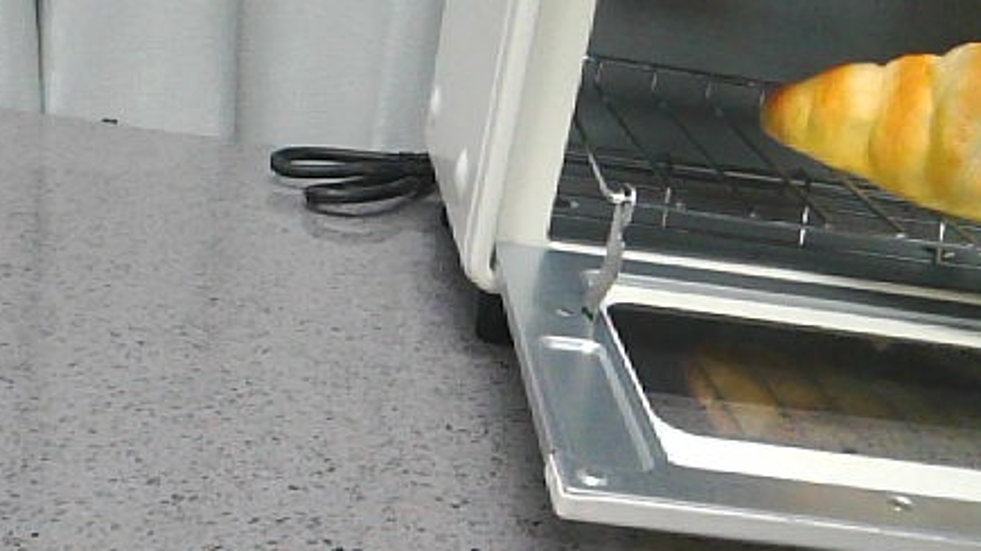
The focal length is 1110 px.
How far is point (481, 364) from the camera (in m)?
0.392
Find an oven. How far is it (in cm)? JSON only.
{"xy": [492, 107], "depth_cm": 36.2}
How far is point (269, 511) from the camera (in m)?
0.287
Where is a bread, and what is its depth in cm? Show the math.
Position in the image: (977, 132)
Edge pixels: (933, 211), (971, 44)
Apparent size = √((971 − 933)² + (211 − 44)²) = 171 px
Actual size ≈ 5.4 cm
Distance from the camera = focal length × actual size / apparent size = 1110 × 5.4 / 171 = 35.1 cm
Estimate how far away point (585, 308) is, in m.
0.341
